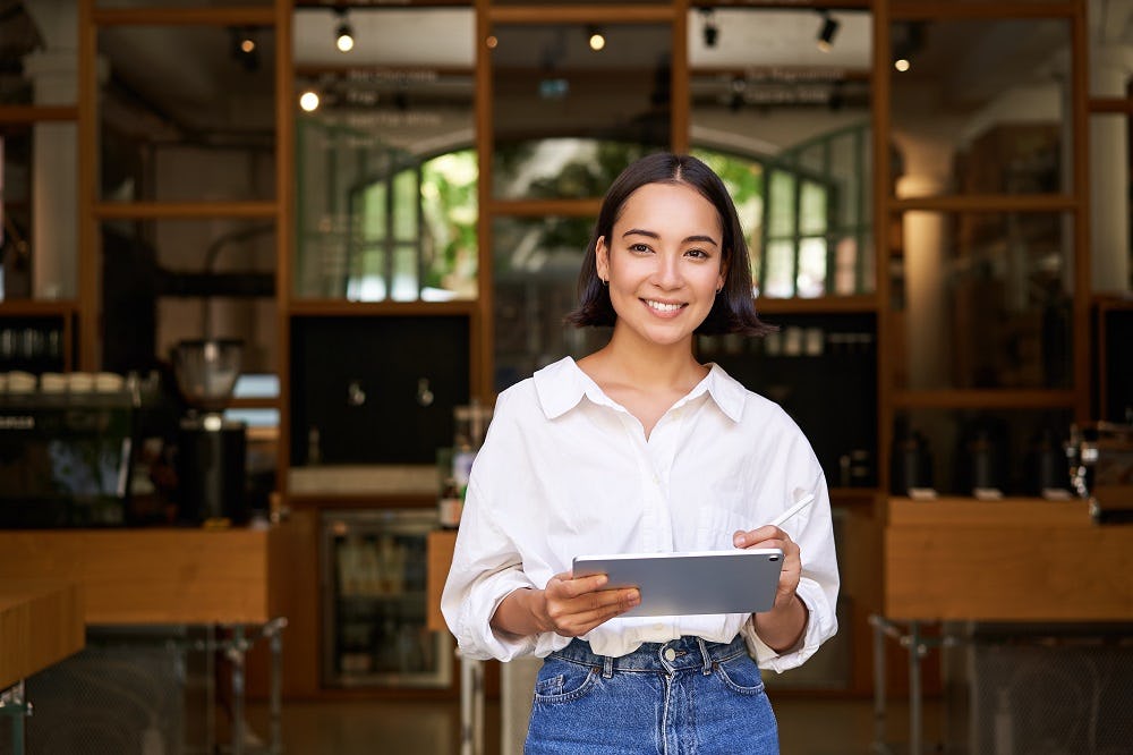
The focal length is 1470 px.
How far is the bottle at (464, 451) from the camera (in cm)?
434.8
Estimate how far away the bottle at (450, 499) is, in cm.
432.4
